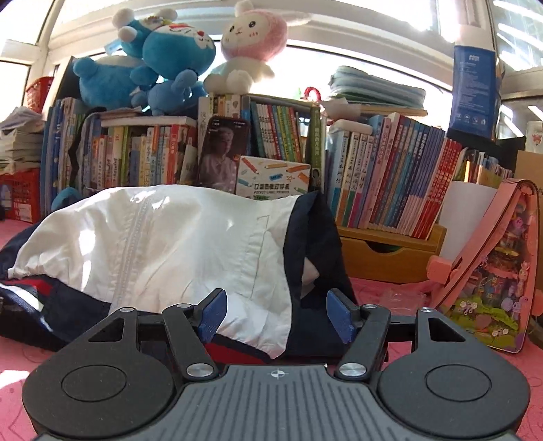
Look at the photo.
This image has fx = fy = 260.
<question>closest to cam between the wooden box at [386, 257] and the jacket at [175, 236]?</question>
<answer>the jacket</answer>
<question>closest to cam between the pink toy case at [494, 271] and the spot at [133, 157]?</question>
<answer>the pink toy case at [494, 271]</answer>
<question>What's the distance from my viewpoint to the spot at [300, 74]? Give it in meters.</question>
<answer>0.559 meters</answer>
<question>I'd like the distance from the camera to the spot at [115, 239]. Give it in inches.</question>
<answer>8.7 inches</answer>
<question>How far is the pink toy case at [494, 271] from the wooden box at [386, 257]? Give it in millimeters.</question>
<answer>202 millimeters</answer>
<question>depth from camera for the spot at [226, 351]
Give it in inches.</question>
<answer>7.6 inches</answer>
